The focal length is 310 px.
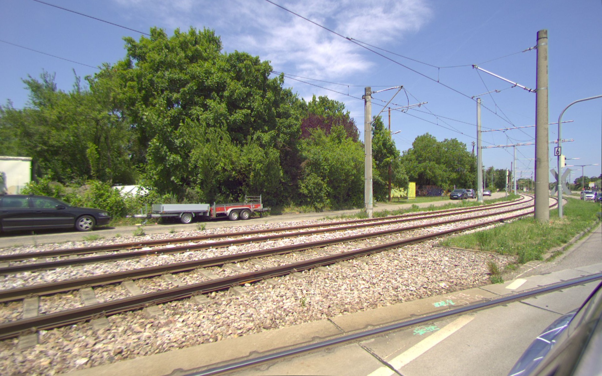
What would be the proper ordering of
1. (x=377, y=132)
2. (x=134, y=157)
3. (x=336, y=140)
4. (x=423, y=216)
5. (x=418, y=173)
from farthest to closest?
(x=418, y=173) > (x=377, y=132) > (x=134, y=157) > (x=336, y=140) > (x=423, y=216)

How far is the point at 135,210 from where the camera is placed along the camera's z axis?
15.9 metres

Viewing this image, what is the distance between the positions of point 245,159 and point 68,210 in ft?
28.7

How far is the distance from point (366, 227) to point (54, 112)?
1690 centimetres

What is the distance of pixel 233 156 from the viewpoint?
53.6 feet

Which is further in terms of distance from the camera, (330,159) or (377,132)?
(377,132)

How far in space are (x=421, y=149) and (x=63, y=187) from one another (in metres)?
63.5

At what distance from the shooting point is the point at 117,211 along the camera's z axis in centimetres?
1496

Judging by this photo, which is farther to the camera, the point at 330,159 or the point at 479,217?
the point at 330,159

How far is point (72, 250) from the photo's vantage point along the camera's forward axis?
786cm

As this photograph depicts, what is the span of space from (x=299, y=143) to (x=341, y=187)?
5.62 meters

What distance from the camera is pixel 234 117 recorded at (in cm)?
1886

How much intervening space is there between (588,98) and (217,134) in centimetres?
1856

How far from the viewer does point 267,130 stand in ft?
67.2

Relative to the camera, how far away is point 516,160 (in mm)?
63803

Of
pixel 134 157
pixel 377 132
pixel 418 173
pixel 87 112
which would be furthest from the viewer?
pixel 418 173

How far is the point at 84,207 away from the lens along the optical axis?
1259 cm

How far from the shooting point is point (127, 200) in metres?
15.2

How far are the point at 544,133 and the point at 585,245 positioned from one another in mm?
5741

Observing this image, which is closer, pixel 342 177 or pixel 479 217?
pixel 479 217

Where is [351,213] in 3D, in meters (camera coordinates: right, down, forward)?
(3.66, 1.89, 20.79)

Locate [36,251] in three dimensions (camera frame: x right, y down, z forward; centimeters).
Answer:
(-669, 165, 801)

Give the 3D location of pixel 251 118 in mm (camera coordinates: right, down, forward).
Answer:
(-2881, -4009, 19696)
